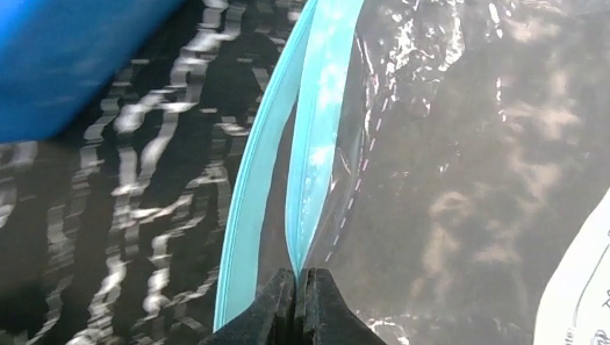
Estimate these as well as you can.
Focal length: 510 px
**Question:** The spot at pixel (x=37, y=22) is how far from the spot at pixel (x=248, y=330) in cm?
**Answer:** ~21.5 cm

**Question:** Let me know the depth of the spot at pixel (x=601, y=237). Report lengths in cm.
**Answer:** ~26.1 cm

**Question:** Would you say the spot at pixel (x=37, y=22) lies more than 40 cm from where the camera is? (yes/no)
**Answer:** no

**Question:** How much distance separates the camera from the spot at pixel (x=248, y=330) in cm?
**Answer:** ~9.6 cm

**Question:** I want to know how far the spot at pixel (x=435, y=150) is from the camera. Report lengths in cm.
**Answer:** ~29.3 cm

**Question:** What depth does the camera see the spot at pixel (x=468, y=79) at in cm?
**Answer:** ~29.2 cm

